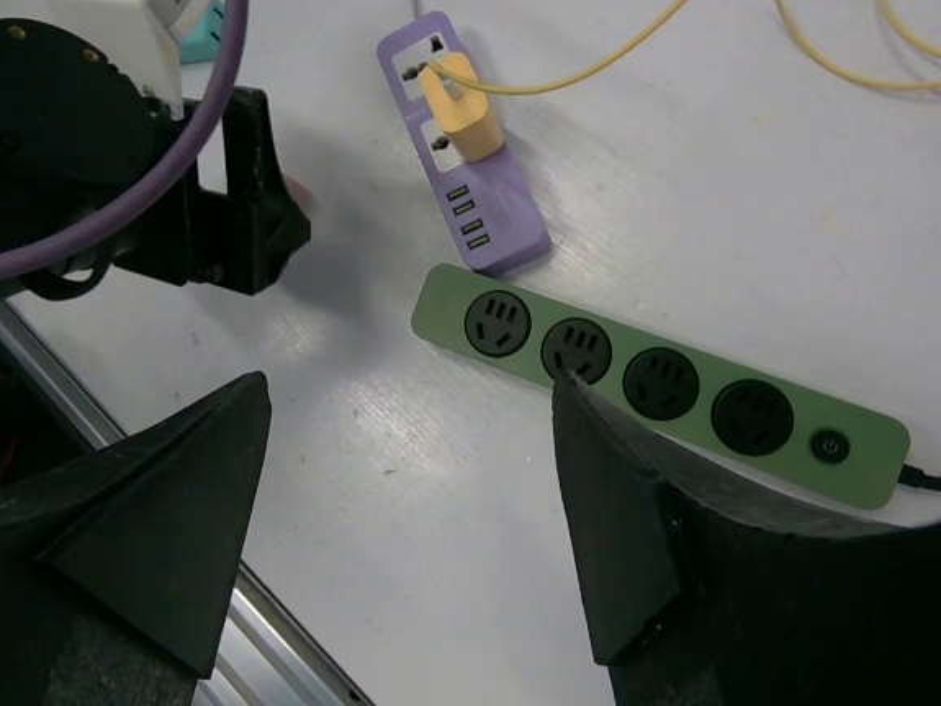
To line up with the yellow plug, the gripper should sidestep right.
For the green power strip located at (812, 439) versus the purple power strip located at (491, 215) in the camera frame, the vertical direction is down.
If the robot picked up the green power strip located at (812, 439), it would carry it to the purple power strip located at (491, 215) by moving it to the left in the frame.
